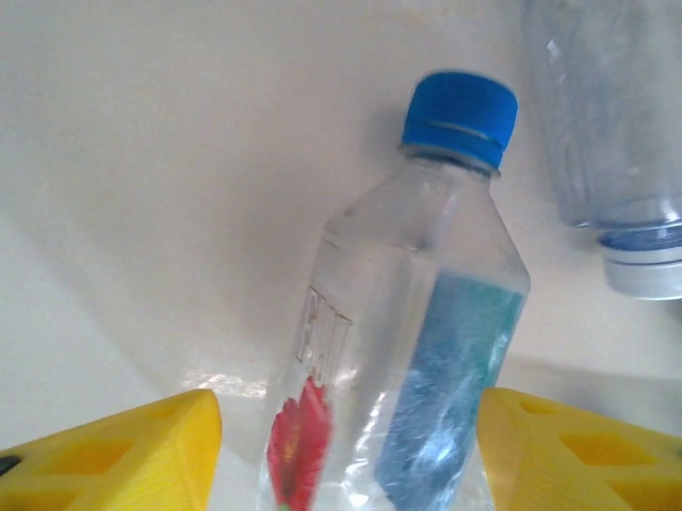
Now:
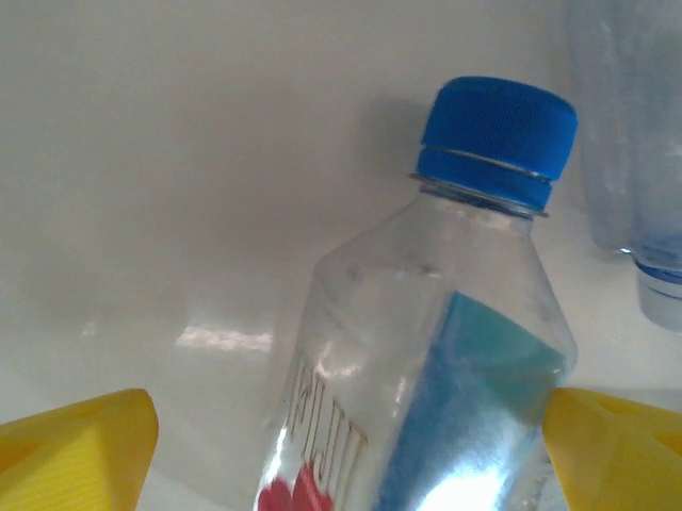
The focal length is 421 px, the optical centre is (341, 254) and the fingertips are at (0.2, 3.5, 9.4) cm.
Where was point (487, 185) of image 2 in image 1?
[454, 145]
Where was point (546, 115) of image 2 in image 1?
[492, 92]
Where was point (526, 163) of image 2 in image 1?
[483, 130]
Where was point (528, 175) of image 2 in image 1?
[484, 138]
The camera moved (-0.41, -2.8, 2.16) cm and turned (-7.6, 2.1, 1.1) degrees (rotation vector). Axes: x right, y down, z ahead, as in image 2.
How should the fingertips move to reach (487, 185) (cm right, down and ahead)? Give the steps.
Match in image 1: (454, 145)
Lens distortion: small
With the camera's turn undone = (454, 145) rotated by (7.6, -2.1, -1.1) degrees = (440, 82)
Parallax in y = 82 - 185 = -103 px
Pixels from centre = 82 - 254 = -172 px
Depth = (focal length · move down - pixels from centre · move ahead) / parallax = (421 · (-2.8) - (-172) · 2.16) / (-103) = (-1178.8 - (-371.52)) / (-103) = -807.28 / (-103) = 7.8 cm
Right of the camera = (x - centre x) · depth / focal length = (487 - 341) · 7.8 / 421 = 2.7 cm
Down from the camera = (y - centre y) · depth / focal length = (185 - 254) · 7.8 / 421 = -1.3 cm
From the fingertips = (right, down, depth) - fingertips = (2.7, -1.3, 7.8) - (0.2, 3.5, 9.4) = (2.5, -4.8, -1.6) cm
Would closing now pinch that exact spot? no
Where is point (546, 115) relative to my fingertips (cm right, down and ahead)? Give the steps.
Match in image 1: (492, 92)
Lens distortion: small
With the camera's turn undone = (492, 92) rotated by (7.6, -2.1, -1.1) degrees = (480, 24)
Parallax in y = 24 - 115 = -91 px
Pixels from centre = 24 - 254 = -230 px
Depth = (focal length · move down - pixels from centre · move ahead) / parallax = (421 · (-2.8) - (-230) · 2.16) / (-91) = (-1178.8 - (-496.8)) / (-91) = -682 / (-91) = 7.5 cm
Right of the camera = (x - centre x) · depth / focal length = (546 - 341) · 7.5 / 421 = 3.7 cm
Down from the camera = (y - centre y) · depth / focal length = (115 - 254) · 7.5 / 421 = -2.5 cm
From the fingertips = (right, down, depth) - fingertips = (3.7, -2.5, 7.5) - (0.2, 3.5, 9.4) = (3.5, -6.0, -1.9) cm
Would closing now pinch that exact spot? no
